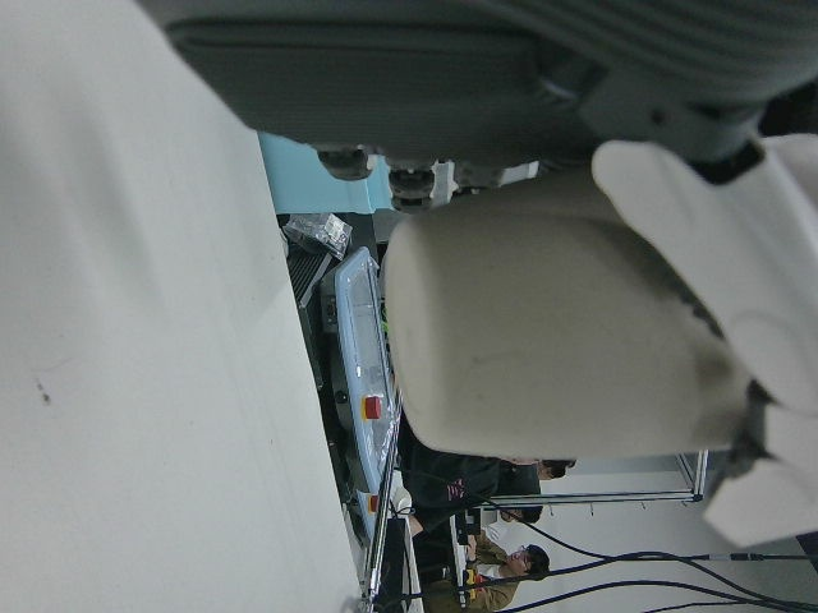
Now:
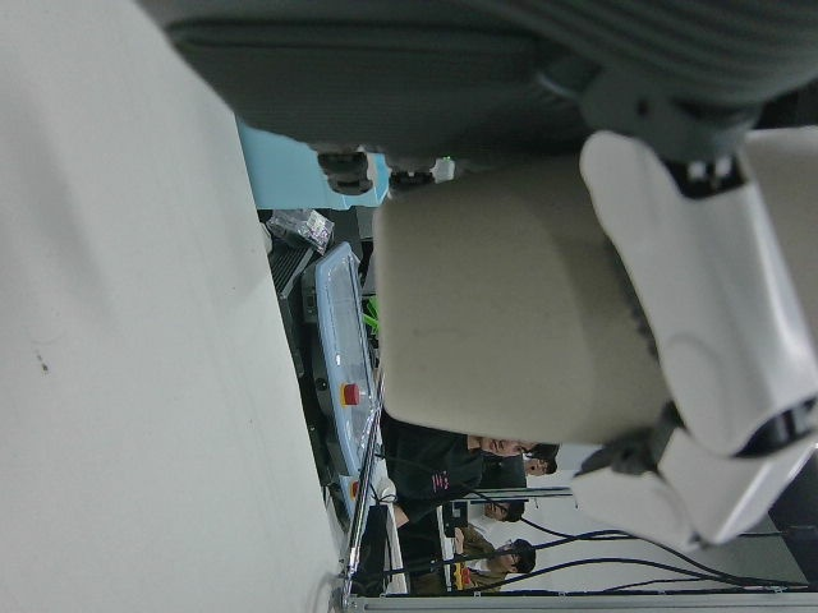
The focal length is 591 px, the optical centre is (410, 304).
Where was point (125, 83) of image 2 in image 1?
[137, 77]
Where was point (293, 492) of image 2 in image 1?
[314, 514]
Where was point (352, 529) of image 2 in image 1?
[372, 549]
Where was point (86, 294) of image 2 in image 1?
[93, 312]
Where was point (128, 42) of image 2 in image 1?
[140, 32]
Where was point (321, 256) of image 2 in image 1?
[340, 261]
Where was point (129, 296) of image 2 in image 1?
[141, 313]
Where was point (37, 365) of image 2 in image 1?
[38, 396]
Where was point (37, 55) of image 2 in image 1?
[38, 43]
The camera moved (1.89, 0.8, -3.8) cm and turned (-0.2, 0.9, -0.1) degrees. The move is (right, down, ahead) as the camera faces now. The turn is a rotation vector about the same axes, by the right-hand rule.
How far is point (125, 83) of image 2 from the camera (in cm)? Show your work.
In image 1: (137, 77)
Lens distortion: small
With the camera's turn undone = (137, 77) rotated by (0.2, -0.9, 0.1) degrees = (126, 72)
Parallax in y = 72 − 83 = -11 px
Pixels from centre = 72 − 304 = -232 px
Depth = (focal length × move down − pixels from centre × move ahead) / parallax = (591 × 0.8 − (-232) × (-3.8)) / (-11) = (472.8 − 881.6) / (-11) = -408.8 / (-11) = 37.2 cm
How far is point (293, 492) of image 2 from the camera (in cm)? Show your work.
In image 1: (314, 514)
Lens distortion: small
With the camera's turn undone = (314, 514) rotated by (0.2, -0.9, 0.1) degrees = (304, 512)
Parallax in y = 512 − 492 = 20 px
Pixels from centre = 512 − 304 = 208 px
Depth = (focal length × move down − pixels from centre × move ahead) / parallax = (591 × 0.8 − 208 × (-3.8)) / 20 = (472.8 − (-790.4)) / 20 = 1263.2 / 20 = 63.2 cm
